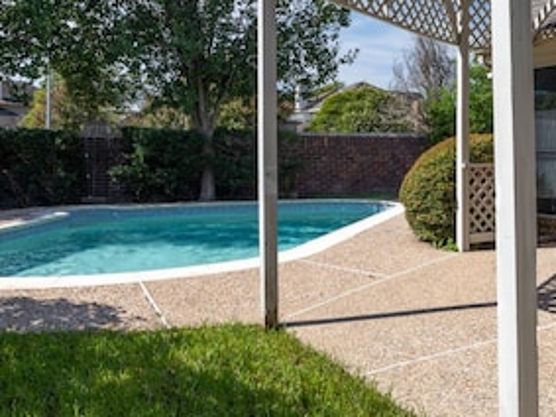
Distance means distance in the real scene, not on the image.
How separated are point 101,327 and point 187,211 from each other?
974 cm

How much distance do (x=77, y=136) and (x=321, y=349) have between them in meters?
13.5

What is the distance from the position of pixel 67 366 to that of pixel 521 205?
3166 mm

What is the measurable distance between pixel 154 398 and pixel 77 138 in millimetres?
13899

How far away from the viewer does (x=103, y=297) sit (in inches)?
252

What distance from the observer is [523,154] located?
2290 millimetres

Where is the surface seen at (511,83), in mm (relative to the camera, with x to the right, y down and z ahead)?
(941, -502, 2261)

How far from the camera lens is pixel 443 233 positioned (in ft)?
26.5

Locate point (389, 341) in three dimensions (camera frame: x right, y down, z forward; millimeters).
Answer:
(852, 981, 4498)

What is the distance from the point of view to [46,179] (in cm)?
1620

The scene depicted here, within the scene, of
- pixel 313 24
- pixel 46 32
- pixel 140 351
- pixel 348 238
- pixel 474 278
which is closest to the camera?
pixel 140 351

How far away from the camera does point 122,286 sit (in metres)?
6.89

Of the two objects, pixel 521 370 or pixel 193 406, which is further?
pixel 193 406

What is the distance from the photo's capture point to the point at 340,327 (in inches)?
196

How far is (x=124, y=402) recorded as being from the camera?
3598 millimetres

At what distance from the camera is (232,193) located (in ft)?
58.2

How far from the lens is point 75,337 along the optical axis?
4.98 m

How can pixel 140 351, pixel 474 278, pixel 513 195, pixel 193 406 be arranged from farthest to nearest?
pixel 474 278 → pixel 140 351 → pixel 193 406 → pixel 513 195

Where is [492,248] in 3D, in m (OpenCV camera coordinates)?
(2.87, 0.55, 7.71)

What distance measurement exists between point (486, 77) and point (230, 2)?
23.1 ft

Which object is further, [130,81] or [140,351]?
[130,81]

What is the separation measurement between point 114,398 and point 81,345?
1.16 m

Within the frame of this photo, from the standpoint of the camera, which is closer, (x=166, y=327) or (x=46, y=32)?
(x=166, y=327)
